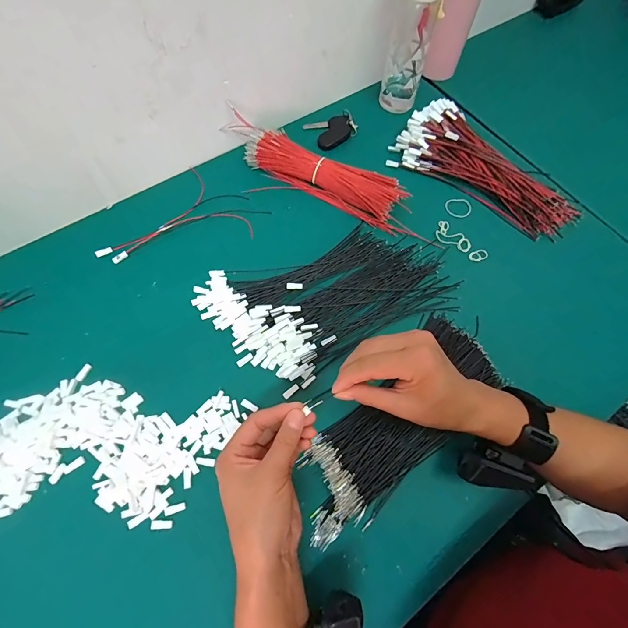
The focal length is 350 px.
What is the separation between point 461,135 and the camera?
508 millimetres

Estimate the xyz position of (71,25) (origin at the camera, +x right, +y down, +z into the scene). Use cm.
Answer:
(-23.2, -27.6, 33.3)

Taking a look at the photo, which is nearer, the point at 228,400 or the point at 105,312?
the point at 228,400

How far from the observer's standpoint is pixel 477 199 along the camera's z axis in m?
0.50

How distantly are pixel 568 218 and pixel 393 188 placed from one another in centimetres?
25.5

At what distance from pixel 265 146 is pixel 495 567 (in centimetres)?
56.5

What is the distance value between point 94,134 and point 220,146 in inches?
6.35

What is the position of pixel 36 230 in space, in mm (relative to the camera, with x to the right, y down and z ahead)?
(-365, -110, 466)

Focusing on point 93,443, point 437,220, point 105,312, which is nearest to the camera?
point 93,443

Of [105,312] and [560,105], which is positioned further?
[560,105]

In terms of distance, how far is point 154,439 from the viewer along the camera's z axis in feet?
1.22

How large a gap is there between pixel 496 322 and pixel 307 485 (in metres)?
0.50

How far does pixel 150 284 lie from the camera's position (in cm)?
45.3

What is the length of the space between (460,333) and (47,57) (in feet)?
1.73

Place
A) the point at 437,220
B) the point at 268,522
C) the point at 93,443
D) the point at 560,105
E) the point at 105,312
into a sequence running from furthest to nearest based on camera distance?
the point at 560,105 > the point at 437,220 > the point at 105,312 > the point at 93,443 > the point at 268,522

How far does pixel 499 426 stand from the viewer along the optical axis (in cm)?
29.6

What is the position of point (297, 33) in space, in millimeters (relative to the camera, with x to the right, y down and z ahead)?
(-22, -383, 468)

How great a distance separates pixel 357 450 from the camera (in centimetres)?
35.3

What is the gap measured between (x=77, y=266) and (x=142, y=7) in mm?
299

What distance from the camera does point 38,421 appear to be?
374mm

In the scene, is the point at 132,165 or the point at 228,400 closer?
the point at 228,400

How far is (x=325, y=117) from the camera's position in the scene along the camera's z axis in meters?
0.57

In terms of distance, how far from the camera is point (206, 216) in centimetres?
48.9
